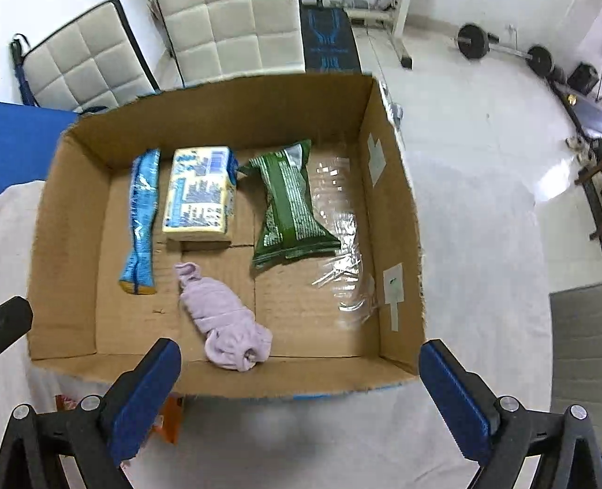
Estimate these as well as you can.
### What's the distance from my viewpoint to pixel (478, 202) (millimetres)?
318 millimetres from the camera.

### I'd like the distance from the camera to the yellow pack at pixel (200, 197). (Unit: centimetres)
Maybe 27 centimetres.

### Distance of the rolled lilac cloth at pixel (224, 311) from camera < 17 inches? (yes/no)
yes

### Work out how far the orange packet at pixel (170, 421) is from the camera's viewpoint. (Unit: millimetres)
About 232 millimetres.

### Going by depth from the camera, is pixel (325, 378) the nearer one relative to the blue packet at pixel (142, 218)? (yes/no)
yes

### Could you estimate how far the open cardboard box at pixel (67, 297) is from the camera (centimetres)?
Close to 23 centimetres.

